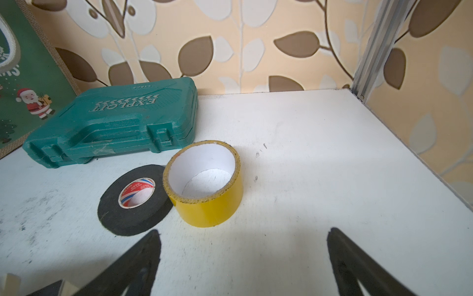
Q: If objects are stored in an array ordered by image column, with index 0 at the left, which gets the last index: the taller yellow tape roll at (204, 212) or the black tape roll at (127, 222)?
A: the taller yellow tape roll
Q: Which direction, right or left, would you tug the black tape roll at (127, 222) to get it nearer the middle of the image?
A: right
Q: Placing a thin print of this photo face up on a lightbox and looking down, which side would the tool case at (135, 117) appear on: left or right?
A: left
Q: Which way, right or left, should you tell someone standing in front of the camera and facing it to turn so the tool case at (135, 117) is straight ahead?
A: right
